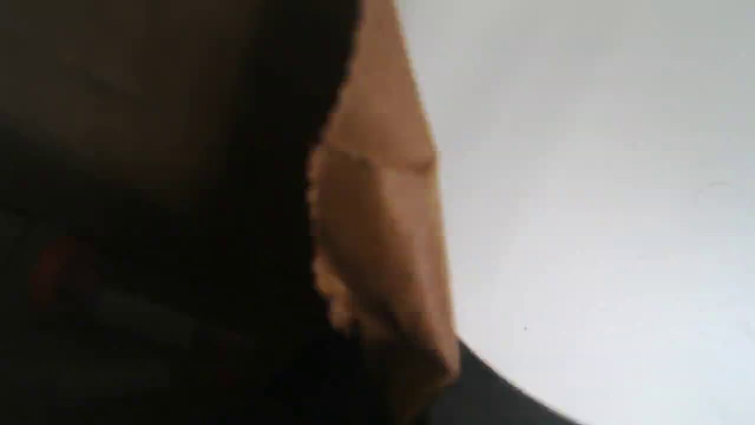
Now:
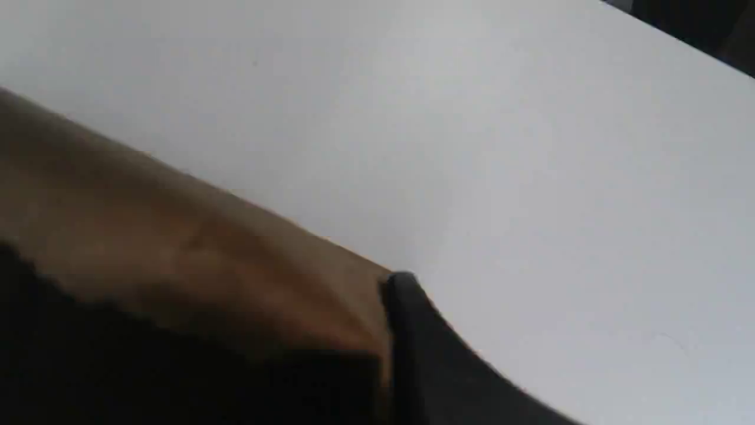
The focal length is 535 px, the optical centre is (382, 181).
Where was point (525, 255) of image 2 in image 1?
[521, 118]
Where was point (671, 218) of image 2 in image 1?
[714, 36]
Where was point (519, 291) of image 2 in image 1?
[517, 164]
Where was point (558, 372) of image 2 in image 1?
[575, 254]
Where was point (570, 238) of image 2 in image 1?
[577, 86]
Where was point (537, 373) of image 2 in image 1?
[548, 259]
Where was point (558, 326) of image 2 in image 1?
[571, 199]
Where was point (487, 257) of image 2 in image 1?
[473, 128]
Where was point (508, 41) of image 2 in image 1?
out of view
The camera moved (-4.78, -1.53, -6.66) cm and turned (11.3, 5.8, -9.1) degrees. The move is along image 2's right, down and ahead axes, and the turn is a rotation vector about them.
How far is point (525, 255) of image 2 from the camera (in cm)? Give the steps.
Same point in image 1: (521, 118)
Lens distortion: small
Corrected for the turn = (521, 118) rotated by (-11.3, -5.8, 9.1) degrees = (464, 242)
Disparity in x = 464 - 525 = -61 px
Pixels from centre = 464 - 382 = 82 px
Depth = (focal length * move right - pixels from centre * move ahead) / disparity = (535 * (-4.78) - 82 * (-6.66)) / (-61) = (-2557.3 - (-546.12)) / (-61) = -2011.18 / (-61) = 33.0 cm
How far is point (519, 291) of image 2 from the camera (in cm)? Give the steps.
Same point in image 1: (517, 164)
Lens distortion: small
Corrected for the turn = (517, 164) rotated by (-11.3, -5.8, 9.1) degrees = (455, 287)
Disparity in x = 455 - 519 = -64 px
Pixels from centre = 455 - 382 = 73 px
Depth = (focal length * move right - pixels from centre * move ahead) / disparity = (535 * (-4.78) - 73 * (-6.66)) / (-64) = (-2557.3 - (-486.18)) / (-64) = -2071.12 / (-64) = 32.4 cm
